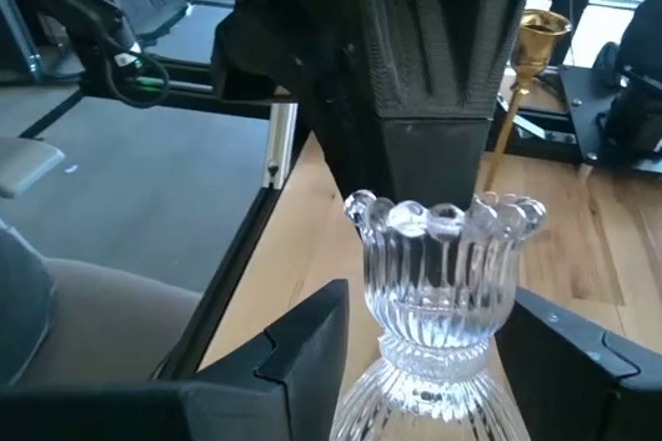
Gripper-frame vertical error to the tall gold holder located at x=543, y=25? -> Up by 8.3 cm.
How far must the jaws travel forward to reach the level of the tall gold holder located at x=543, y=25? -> 16.7 cm.
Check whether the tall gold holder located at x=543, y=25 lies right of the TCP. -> Yes.
